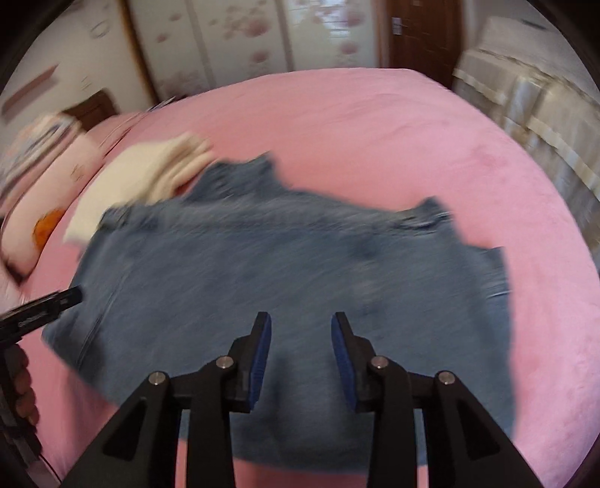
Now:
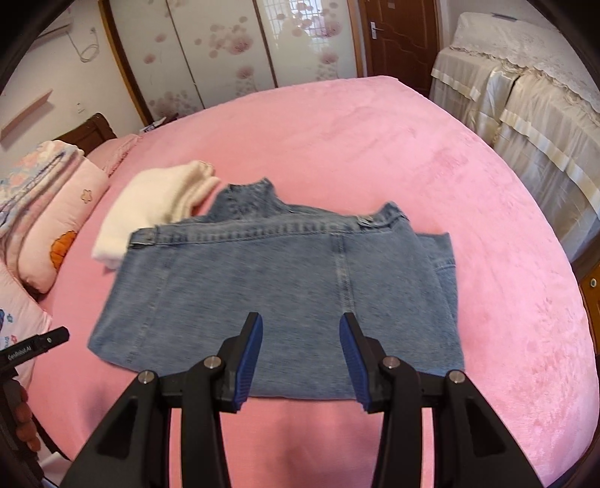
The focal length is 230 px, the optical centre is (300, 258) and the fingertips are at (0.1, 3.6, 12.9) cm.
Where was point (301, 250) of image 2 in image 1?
[307, 251]
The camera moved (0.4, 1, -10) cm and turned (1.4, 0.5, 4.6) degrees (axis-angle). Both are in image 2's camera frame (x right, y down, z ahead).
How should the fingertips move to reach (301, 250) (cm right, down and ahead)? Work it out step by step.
Same point in image 1: (307, 251)
Lens distortion: small
With the camera's turn undone = (307, 251) rotated by (-1.4, -0.5, -4.6) degrees = (305, 256)
Parallax in y = 256 - 250 = 6 px, too small to triangulate
Depth ~ 32.0 cm
Right of the camera = (x - centre x) * depth / focal length = (301 - 300) * 32.0 / 230 = 0.1 cm
Down from the camera = (y - centre y) * depth / focal length = (250 - 258) * 32.0 / 230 = -1.1 cm
From the fingertips = (right, down, depth) - fingertips = (0.1, -1.1, 32.0) - (0.1, 3.6, 12.9) = (0.0, -4.7, 19.1) cm
Between the fingers? no
